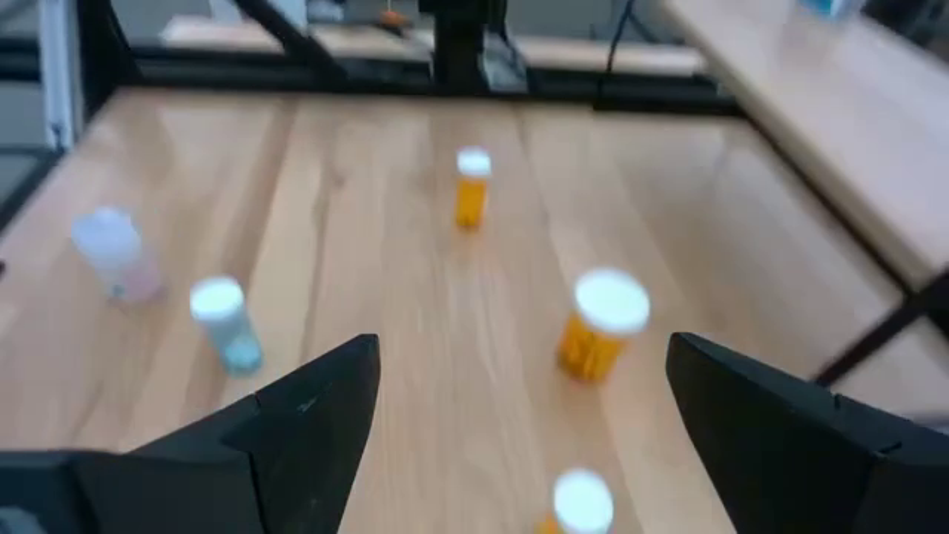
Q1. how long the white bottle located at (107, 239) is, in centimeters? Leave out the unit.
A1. 6.3

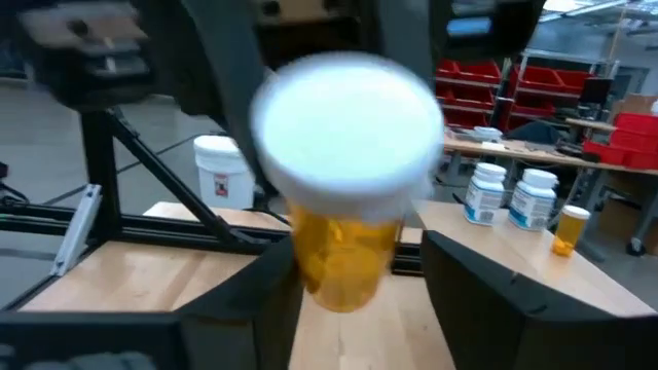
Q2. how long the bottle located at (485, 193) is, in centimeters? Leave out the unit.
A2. 8.5

